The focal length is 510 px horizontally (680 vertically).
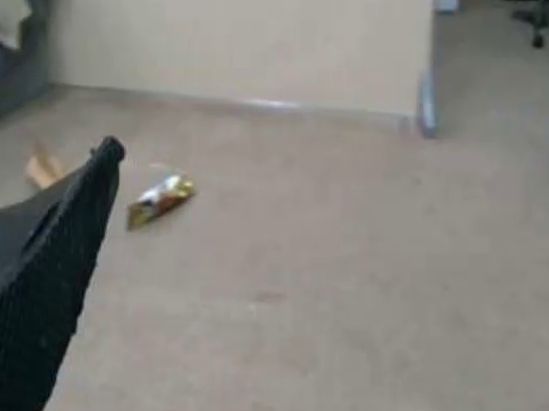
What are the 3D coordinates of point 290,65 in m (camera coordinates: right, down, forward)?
(0.046, -0.306, 1.489)

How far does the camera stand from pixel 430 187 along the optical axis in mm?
1129

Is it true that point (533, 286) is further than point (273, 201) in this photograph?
No

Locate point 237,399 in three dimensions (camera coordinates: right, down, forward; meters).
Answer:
(-0.046, 0.184, 0.661)

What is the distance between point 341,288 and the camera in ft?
2.75

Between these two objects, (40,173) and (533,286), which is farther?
(40,173)

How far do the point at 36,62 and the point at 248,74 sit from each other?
623 mm

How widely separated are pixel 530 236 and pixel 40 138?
1.15 meters

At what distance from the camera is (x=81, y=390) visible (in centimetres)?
67.4

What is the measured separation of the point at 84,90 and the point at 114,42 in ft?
0.50

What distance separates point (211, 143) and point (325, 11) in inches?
17.11

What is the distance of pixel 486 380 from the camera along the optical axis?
0.68m

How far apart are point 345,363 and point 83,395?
34.1 cm

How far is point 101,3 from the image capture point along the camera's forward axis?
5.050 ft

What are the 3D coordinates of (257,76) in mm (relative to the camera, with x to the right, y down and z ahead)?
(-49, -287, 1516)

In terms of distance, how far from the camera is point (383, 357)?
0.72 meters

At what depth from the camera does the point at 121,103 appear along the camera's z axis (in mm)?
1527

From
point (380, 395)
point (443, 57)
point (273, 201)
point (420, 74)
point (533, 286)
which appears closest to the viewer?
point (380, 395)

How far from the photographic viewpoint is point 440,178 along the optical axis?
1158 mm

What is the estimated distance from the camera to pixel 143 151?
1.26 m

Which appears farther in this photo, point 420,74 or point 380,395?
point 420,74

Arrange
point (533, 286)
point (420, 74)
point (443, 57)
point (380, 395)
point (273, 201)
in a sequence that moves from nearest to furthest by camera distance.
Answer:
point (380, 395), point (533, 286), point (273, 201), point (420, 74), point (443, 57)

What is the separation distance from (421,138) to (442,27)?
1.30 m
